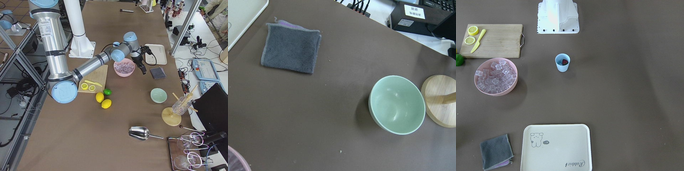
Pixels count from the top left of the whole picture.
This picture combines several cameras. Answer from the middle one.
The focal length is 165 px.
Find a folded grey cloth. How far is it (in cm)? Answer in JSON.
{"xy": [291, 50], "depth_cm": 40.5}
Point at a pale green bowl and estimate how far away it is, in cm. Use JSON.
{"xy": [397, 105], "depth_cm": 41.3}
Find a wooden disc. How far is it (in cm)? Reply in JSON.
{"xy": [441, 103], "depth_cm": 44.7}
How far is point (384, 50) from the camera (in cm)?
47.6
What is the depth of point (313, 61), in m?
0.40
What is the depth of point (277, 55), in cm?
39.2
